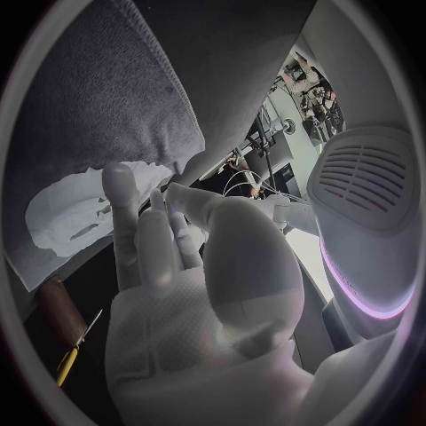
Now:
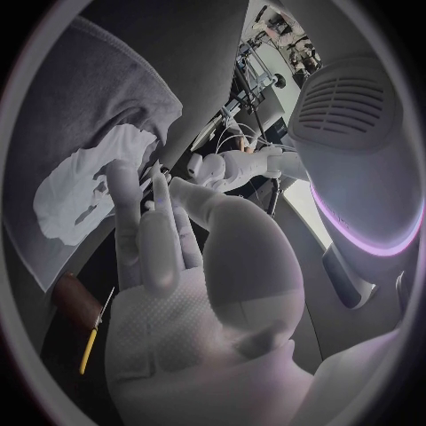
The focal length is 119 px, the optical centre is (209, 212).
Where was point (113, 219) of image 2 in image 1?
[112, 236]
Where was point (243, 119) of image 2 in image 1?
[254, 161]
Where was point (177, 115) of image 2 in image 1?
[197, 150]
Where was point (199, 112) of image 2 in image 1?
[216, 149]
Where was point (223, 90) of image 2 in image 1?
[242, 131]
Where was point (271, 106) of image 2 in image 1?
[280, 151]
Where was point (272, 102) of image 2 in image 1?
[281, 147]
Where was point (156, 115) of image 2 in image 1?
[179, 150]
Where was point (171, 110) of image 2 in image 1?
[193, 145]
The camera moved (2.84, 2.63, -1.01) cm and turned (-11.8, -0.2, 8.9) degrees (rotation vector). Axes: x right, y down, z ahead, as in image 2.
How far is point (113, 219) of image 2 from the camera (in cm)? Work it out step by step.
In image 1: (112, 236)
Lens distortion: too large to triangulate
Depth by eye ≈ 34.3 cm
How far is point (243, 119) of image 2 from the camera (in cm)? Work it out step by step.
In image 1: (254, 161)
Lens distortion: too large to triangulate
Depth by eye ≈ 109.5 cm
